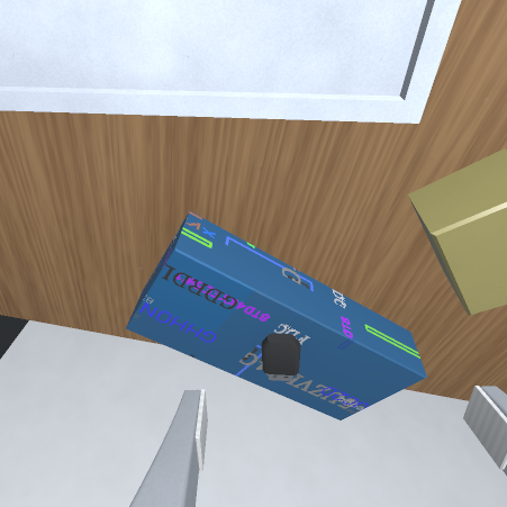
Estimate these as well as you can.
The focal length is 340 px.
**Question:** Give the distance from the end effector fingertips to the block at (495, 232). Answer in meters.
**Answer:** 0.088 metres

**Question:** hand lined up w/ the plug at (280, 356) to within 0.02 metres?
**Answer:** No

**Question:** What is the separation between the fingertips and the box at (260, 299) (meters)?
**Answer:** 0.064 metres

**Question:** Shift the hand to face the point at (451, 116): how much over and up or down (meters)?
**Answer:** Right 0.052 metres, then up 0.085 metres

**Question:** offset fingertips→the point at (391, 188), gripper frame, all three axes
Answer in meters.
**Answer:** Right 0.039 metres, then up 0.054 metres, then forward 0.076 metres

